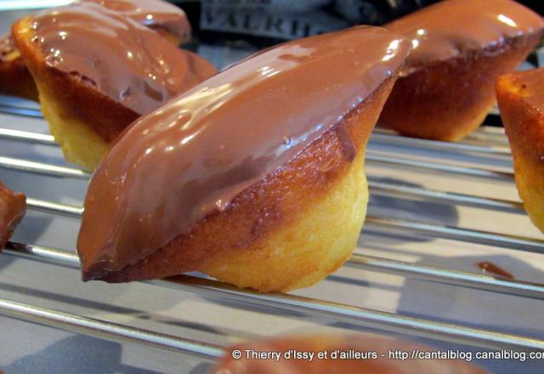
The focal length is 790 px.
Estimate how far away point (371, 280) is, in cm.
15.4
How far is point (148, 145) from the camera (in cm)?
12.4
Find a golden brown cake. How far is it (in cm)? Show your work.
Position in the image: (246, 170)
Endpoints: (85, 274), (409, 48)
Size in the image = sqrt((409 - 85)^2 + (274 - 48)^2) = 395 px
Real size ≈ 6.3 cm
Distance = focal length * real size / size in the image = 790 * 6.3 / 395 = 12.6 cm
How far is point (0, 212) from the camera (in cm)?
14.2
